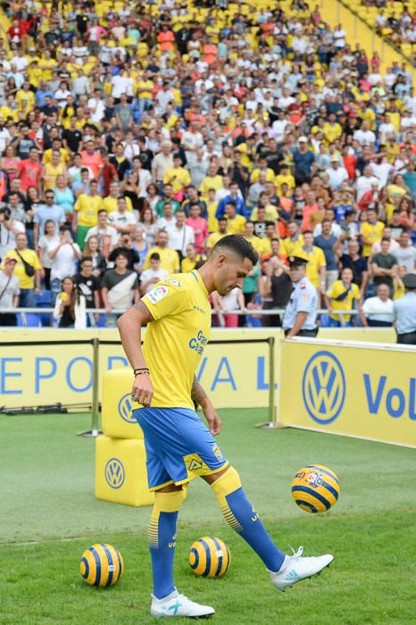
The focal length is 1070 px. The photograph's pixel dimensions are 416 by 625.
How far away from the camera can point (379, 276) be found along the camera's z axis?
1975 cm

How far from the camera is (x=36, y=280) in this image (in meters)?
17.6

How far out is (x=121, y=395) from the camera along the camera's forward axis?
8.96 metres

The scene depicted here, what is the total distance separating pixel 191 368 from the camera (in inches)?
245

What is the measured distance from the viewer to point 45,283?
718 inches

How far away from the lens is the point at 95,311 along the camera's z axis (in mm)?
16641

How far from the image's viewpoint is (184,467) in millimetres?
6066

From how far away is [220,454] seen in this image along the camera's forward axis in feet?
20.2

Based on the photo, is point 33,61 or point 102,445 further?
point 33,61

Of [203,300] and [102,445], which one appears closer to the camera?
[203,300]

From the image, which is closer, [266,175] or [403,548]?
[403,548]

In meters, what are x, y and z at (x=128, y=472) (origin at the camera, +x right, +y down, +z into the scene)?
(-0.66, 1.33, 8.94)

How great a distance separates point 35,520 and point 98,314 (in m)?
8.91

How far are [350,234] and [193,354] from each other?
15.7m

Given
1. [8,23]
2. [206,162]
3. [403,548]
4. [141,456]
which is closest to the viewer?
[403,548]

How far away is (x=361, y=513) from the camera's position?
8.81m

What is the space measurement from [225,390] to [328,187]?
8.26 meters

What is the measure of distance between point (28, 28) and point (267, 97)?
6.16 metres

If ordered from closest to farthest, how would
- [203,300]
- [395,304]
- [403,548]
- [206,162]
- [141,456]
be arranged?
[203,300] < [403,548] < [141,456] < [395,304] < [206,162]

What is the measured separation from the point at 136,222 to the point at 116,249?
1707mm

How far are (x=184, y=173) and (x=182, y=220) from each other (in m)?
2.41

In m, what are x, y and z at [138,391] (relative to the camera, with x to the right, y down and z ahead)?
(-0.37, 0.42, 5.76)

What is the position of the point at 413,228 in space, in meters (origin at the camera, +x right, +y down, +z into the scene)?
(4.22, -1.73, 22.05)
